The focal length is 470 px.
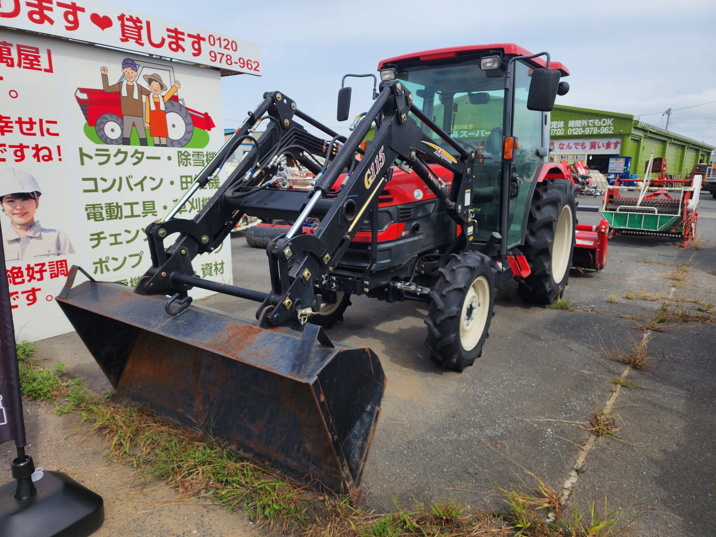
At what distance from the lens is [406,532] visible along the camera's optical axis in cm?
211

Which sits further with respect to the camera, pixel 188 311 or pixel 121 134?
pixel 121 134

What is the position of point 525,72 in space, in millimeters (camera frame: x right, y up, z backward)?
(1487, 1741, -4195)

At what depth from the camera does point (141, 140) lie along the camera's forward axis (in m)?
5.01

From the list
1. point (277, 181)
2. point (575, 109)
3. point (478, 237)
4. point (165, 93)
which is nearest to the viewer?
point (277, 181)

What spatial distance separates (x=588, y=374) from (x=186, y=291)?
3.01 m

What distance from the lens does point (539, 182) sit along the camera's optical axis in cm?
504

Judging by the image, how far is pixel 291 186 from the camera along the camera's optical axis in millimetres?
4559

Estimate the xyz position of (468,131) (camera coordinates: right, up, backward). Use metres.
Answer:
(1.00, 1.23, -4.25)

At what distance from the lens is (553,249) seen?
5305mm

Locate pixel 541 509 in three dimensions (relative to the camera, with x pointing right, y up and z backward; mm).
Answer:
(874, -1147, -2248)

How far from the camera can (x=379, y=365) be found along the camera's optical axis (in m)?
2.32

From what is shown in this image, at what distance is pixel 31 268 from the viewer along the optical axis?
4.34 meters

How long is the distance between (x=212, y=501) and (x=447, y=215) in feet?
9.67

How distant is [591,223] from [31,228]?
1214cm

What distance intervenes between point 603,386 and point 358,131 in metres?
2.55

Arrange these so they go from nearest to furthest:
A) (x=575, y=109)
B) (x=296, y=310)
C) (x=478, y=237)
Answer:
(x=296, y=310), (x=478, y=237), (x=575, y=109)

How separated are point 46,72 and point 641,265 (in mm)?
8042

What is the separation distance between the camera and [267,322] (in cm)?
225

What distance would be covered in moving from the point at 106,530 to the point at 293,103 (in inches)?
114

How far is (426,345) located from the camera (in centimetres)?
354

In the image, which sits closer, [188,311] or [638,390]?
[188,311]

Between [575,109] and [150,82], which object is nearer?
[150,82]
